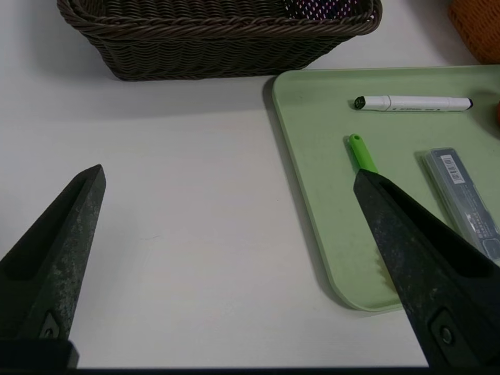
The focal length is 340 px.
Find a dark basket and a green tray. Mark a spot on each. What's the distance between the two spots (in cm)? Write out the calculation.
Dark basket: pixel (163, 39), depth: about 27.7 cm
Green tray: pixel (316, 94), depth: about 39.1 cm
Gap in the image plane: about 16.5 cm
Depth gap = 39.1 - 27.7 = 11.4 cm
Straight-line distance = sqrt(gap in the image plane^2 + depth gap^2) = sqrt(16.5^2 + 11.4^2) = 20.1 cm
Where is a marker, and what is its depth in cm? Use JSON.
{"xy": [388, 103], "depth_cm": 38.3}
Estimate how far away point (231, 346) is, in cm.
26.7
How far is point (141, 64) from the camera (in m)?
0.33
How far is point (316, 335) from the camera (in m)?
0.28
